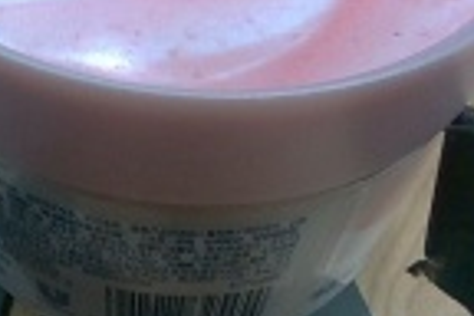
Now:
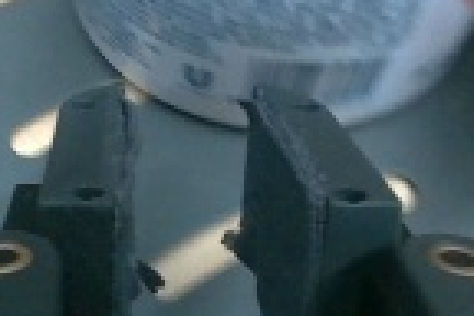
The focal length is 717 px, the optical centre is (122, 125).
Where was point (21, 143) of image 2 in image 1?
out of view
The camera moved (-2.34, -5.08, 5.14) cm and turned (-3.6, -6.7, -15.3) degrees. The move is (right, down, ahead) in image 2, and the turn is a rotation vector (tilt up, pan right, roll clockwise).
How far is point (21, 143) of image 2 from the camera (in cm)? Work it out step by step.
Same point in image 1: out of view, so can't triangulate
Estimated depth ~ 14.9 cm
